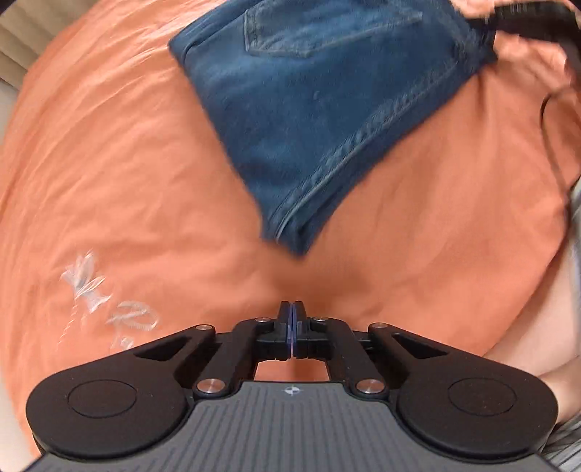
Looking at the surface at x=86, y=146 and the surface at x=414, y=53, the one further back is the surface at x=86, y=146.
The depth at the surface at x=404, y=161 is 7.6 inches.
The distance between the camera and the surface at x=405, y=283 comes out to 7.4 inches.
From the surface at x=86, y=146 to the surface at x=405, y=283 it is 15.0 inches.
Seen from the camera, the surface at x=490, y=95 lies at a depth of 7.6 inches.
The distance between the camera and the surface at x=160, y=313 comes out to 7.4 inches.
